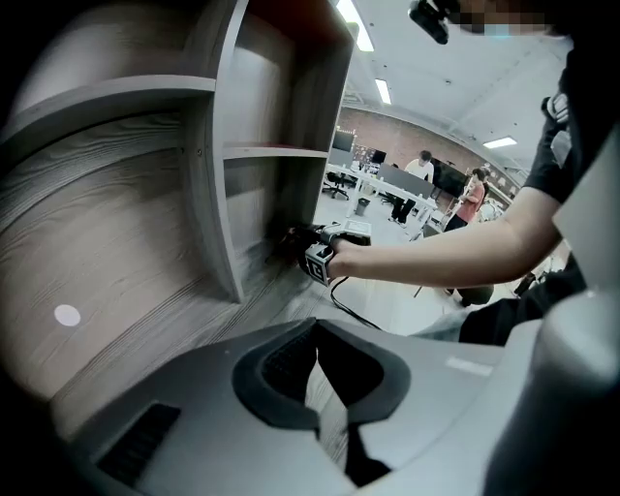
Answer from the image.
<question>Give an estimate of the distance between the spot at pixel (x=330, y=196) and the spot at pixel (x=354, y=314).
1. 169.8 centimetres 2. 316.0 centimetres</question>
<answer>2.</answer>
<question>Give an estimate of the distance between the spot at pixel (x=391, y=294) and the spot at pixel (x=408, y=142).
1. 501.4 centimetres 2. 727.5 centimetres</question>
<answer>1.</answer>
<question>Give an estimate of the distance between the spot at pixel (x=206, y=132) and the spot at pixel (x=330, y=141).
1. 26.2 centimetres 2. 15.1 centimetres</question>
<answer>1.</answer>
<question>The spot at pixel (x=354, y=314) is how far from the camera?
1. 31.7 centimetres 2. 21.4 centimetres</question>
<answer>1.</answer>
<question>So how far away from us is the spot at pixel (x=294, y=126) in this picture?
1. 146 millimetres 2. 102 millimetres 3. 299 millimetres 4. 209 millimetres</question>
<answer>3.</answer>
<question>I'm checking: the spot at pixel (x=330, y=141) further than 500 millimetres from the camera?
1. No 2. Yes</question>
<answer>1.</answer>
